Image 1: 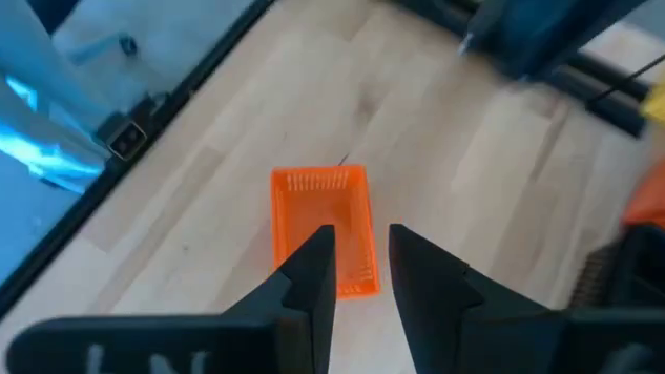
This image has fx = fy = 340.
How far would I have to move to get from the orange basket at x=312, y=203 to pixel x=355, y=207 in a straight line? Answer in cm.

5.7

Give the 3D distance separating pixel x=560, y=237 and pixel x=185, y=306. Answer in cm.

50.4

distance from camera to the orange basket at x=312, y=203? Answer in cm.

44.5

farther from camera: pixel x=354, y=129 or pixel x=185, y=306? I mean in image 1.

pixel x=354, y=129

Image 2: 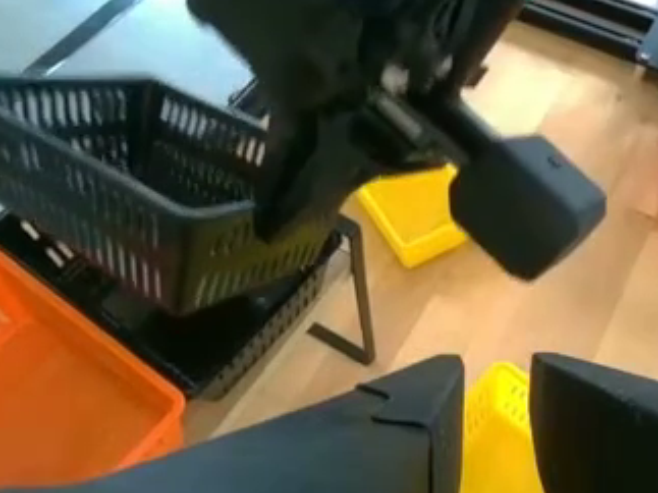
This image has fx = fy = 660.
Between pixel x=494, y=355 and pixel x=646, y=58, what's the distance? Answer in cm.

40.5

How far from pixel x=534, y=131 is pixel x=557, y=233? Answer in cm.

49.4

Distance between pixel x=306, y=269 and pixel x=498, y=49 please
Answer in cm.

48.2

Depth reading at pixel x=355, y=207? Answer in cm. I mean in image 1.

44.6

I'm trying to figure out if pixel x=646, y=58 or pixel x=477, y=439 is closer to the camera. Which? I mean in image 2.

pixel x=477, y=439

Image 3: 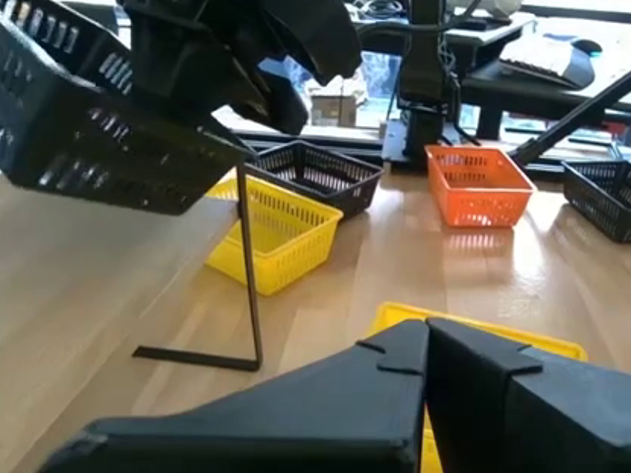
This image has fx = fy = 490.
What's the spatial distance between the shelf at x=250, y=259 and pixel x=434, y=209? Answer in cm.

39.2

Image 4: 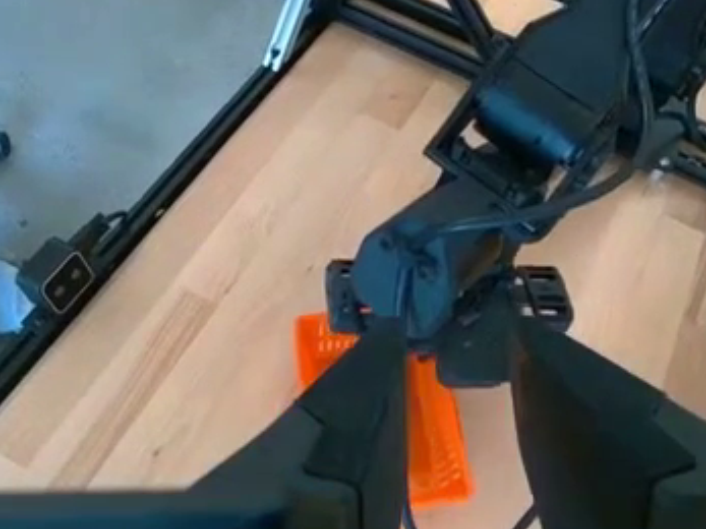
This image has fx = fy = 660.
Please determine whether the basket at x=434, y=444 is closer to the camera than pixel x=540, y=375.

No.

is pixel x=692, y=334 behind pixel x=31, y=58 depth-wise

No.

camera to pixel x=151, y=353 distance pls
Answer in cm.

55.9

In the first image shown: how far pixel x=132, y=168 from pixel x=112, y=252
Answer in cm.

11.2

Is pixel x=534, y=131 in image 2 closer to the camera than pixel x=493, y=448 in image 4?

No.

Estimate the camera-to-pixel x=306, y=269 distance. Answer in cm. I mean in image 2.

38.7

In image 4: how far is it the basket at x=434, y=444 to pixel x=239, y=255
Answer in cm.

25.0

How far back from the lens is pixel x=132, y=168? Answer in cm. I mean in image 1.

44.9

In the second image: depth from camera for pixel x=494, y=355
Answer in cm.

52.6

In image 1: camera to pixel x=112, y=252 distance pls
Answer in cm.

41.2

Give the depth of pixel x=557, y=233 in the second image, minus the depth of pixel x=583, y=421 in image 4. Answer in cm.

13.8

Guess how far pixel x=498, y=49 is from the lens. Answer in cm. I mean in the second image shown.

75.0

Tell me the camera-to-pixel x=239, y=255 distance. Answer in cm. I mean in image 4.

61.3

